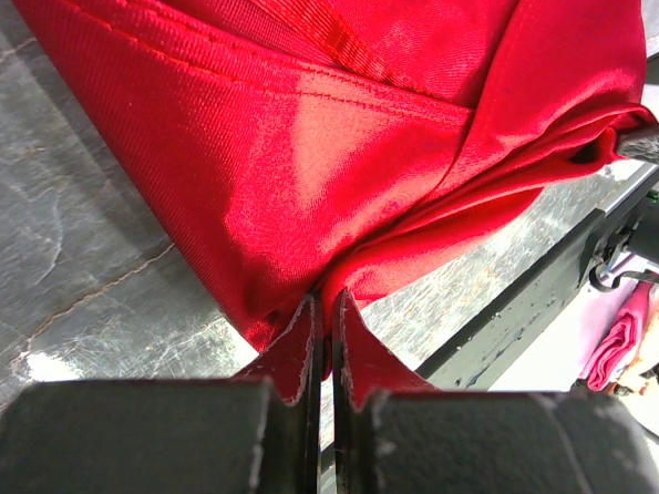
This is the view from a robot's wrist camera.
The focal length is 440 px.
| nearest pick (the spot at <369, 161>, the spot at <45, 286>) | The spot at <45, 286>. |
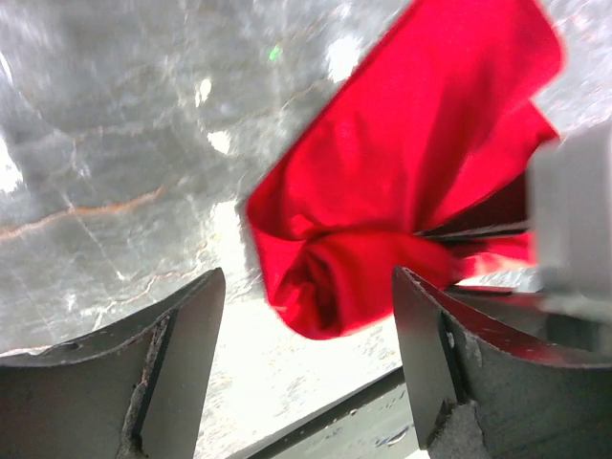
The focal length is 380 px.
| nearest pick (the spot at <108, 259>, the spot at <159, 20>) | The spot at <159, 20>. |
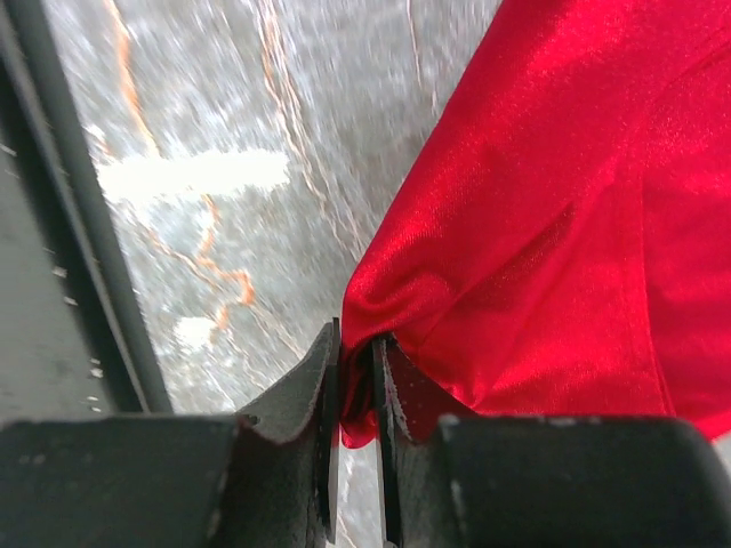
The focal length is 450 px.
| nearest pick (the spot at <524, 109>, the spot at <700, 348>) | The spot at <524, 109>. |
